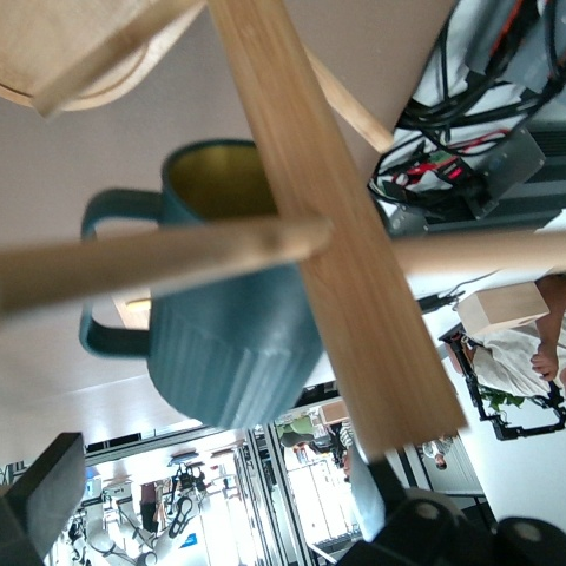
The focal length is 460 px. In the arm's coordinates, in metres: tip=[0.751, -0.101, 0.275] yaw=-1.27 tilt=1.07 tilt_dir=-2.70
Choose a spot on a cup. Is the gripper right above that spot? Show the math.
Cup: pixel (231, 343)
Going straight down, the gripper lands at: (200, 388)
Offset right in the image ~ 0.016 m
Offset up in the image ~ 0.024 m
Image right, in the arm's axes = (cos(yaw), sin(yaw)) = (cos(-1.27), sin(-1.27)) = (0.296, -0.955)
Image up, in the arm's axes = (-sin(yaw), cos(yaw)) = (0.955, 0.296)
Move = offset right * image right + offset up * image up = 0.016 * (0.296, -0.955) + 0.024 * (0.955, 0.296) = (0.028, -0.008) m
Target = tip + move = (0.751, -0.101) + (0.028, -0.008) = (0.779, -0.109) m
Length of the move = sqrt(0.028**2 + (-0.008)**2) = 0.029 m
Lined up (within 0.02 m)? 0.029 >= 0.02, so no
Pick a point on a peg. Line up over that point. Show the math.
Peg: pixel (138, 260)
Going straight down, the gripper lands at: (200, 388)
Offset right in the image ~ -0.002 m
Offset up in the image ~ 0.085 m
Image right, in the arm's axes = (cos(yaw), sin(yaw)) = (cos(-1.27), sin(-1.27)) = (0.296, -0.955)
Image up, in the arm's axes = (-sin(yaw), cos(yaw)) = (0.955, 0.296)
Move = offset right * image right + offset up * image up = -0.002 * (0.296, -0.955) + 0.085 * (0.955, 0.296) = (0.081, 0.027) m
Target = tip + move = (0.751, -0.101) + (0.081, 0.027) = (0.832, -0.074) m
Length of the move = sqrt(0.081**2 + 0.027**2) = 0.085 m
Lined up before the move (within 0.02 m)? 0.085 >= 0.02, so no
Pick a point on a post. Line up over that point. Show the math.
Post: pixel (337, 237)
Going straight down, the gripper lands at: (200, 388)
Offset right in the image ~ 0.052 m
Offset up in the image ~ 0.062 m
Image right, in the arm's axes = (cos(yaw), sin(yaw)) = (cos(-1.27), sin(-1.27)) = (0.296, -0.955)
Image up, in the arm's axes = (-sin(yaw), cos(yaw)) = (0.955, 0.296)
Move = offset right * image right + offset up * image up = 0.052 * (0.296, -0.955) + 0.062 * (0.955, 0.296) = (0.075, -0.031) m
Target = tip + move = (0.751, -0.101) + (0.075, -0.031) = (0.826, -0.132) m
Length of the move = sqrt(0.075**2 + (-0.031)**2) = 0.081 m
Lined up before the move (within 0.02 m)? 0.081 >= 0.02, so no
